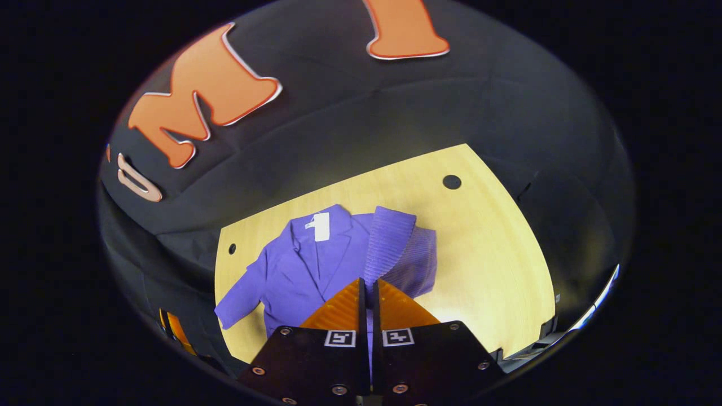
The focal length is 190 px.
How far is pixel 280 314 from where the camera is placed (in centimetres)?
36.8

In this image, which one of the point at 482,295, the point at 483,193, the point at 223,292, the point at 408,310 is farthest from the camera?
the point at 223,292

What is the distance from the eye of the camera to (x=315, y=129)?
0.337 metres

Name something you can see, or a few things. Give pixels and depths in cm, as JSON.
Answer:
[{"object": "wooden table", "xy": [485, 254], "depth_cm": 33.6}, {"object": "purple garment", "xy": [304, 265], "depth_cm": 43.7}, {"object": "white tag", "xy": [320, 225], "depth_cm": 50.0}]

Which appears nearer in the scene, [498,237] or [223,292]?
[498,237]

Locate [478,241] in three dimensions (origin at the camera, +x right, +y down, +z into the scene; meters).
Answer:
(0.268, 0.089, 0.358)

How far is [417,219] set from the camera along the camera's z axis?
44.2cm

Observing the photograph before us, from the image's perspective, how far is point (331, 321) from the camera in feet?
0.271

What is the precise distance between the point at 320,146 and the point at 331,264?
0.324m

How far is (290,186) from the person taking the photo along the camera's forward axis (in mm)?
531

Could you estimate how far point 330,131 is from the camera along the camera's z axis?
0.355 metres

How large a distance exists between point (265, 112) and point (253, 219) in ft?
1.701

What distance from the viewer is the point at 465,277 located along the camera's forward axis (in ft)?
1.064

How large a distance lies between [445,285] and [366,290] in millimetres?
285

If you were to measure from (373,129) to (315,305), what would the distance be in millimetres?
486

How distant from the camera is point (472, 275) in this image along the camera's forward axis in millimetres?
321

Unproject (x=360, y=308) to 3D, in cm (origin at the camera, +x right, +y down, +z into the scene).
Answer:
(-0.2, 7.2, 9.9)

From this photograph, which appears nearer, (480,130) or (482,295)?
(482,295)
